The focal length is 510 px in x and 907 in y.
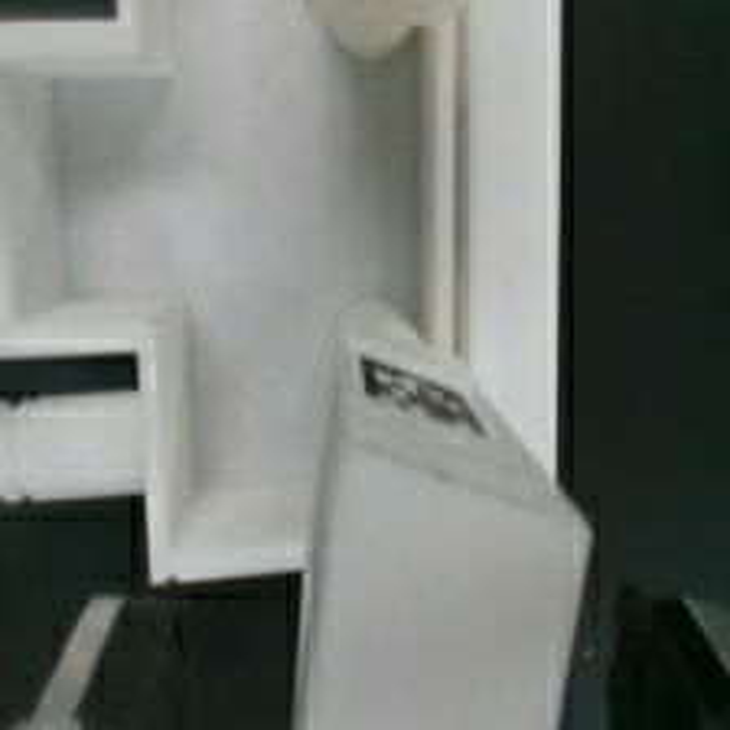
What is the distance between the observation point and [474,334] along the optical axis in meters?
0.121

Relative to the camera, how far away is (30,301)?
0.396 ft

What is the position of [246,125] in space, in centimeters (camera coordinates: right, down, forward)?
(-3.3, -3.5, 13.7)

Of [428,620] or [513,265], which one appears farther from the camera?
[513,265]

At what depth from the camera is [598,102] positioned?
0.477ft

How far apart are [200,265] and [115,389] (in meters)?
0.030

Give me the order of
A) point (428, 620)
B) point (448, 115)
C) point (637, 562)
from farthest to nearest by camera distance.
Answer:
point (637, 562), point (448, 115), point (428, 620)

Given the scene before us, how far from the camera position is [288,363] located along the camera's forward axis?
5.72 inches

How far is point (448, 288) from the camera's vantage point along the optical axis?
11.9 cm

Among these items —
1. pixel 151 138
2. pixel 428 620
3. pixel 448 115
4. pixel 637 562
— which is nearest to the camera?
pixel 428 620

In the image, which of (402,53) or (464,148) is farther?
(402,53)

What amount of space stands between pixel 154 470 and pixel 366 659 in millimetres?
77

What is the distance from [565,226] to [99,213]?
0.128 m

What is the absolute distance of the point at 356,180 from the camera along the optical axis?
14.1 centimetres

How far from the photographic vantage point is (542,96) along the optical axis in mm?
115

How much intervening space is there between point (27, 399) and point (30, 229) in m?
0.033

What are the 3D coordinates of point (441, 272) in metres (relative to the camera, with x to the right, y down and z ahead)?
(0.016, -0.011, 0.118)

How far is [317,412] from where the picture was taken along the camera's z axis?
147mm

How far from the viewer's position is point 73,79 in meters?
0.133

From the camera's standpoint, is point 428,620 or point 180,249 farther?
point 180,249

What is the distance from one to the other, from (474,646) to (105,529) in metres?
0.124

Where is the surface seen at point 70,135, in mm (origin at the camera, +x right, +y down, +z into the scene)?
(-78, -33, 134)

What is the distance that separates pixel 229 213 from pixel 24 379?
62 mm
